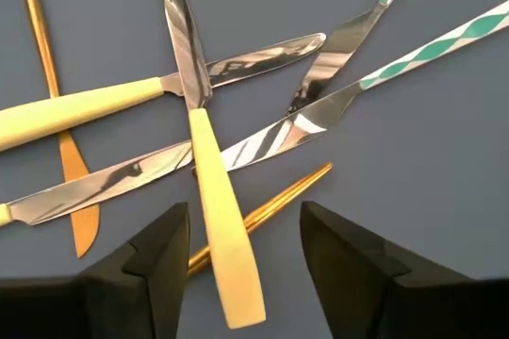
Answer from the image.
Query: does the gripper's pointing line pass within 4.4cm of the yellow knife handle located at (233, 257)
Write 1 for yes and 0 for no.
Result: 1
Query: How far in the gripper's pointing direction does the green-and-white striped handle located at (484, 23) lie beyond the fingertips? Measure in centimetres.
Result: around 11.0cm
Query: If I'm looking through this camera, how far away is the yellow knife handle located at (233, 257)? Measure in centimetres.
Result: around 13.7cm
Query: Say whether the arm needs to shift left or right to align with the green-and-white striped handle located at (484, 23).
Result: right
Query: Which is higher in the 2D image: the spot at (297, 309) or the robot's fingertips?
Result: the robot's fingertips
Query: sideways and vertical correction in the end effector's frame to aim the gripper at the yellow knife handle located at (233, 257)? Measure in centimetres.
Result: 0.1cm to the left and 2.9cm down
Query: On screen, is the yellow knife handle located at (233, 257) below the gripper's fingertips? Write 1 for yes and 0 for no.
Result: 1
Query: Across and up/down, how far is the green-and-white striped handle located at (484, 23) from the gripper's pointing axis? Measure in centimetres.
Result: 15.7cm to the right and 7.6cm up
